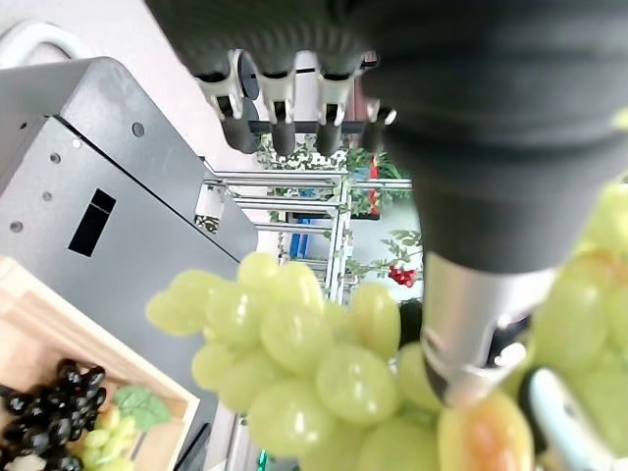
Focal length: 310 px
Out of the surface at (314, 410) and the surface at (426, 296), closest to the camera is the surface at (426, 296).
The z-distance from the camera to the surface at (492, 444) is 0.079m.
The range from the camera to the surface at (68, 240) is 0.359m.
